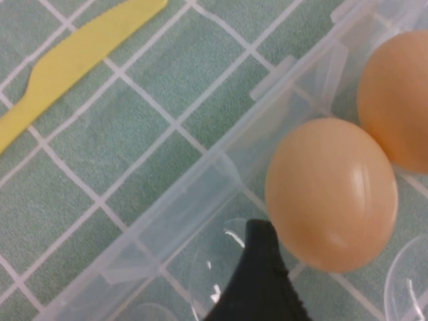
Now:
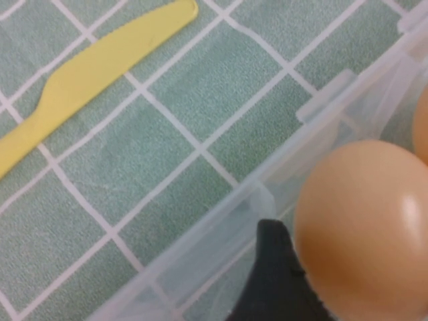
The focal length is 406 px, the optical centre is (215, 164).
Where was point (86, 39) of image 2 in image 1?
[67, 28]
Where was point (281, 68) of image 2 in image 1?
[244, 50]
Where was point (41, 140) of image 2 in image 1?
[31, 123]
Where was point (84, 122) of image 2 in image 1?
[69, 104]
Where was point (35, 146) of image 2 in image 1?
[25, 128]
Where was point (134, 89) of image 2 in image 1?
[113, 73]
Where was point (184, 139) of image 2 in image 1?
[160, 116]
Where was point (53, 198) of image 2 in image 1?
[45, 174]
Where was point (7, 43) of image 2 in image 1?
out of view
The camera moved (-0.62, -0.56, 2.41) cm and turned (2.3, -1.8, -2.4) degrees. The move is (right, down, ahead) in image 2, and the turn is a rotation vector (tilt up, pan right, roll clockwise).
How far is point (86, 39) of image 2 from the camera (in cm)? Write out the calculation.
Match in image 1: (67, 28)
Lens distortion: small
Corrected for the turn = (67, 28) rotated by (-2.3, 1.8, 2.4) degrees = (88, 42)
Parallax in y = 42 - 39 = 3 px, too small to triangulate
Estimated depth ~ 20.9 cm
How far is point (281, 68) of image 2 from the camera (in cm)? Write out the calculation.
Match in image 1: (244, 50)
Lens distortion: small
Corrected for the turn = (244, 50) rotated by (-2.3, 1.8, 2.4) degrees = (261, 69)
Parallax in x = 261 - 281 = -20 px
Pixels from centre = 261 - 215 = 46 px
Depth = (focal length * move right - pixels from centre * move ahead) / parallax = (406 * (-0.62) - 46 * 2.41) / (-20) = (-251.72 - 110.86) / (-20) = -362.58 / (-20) = 18.1 cm
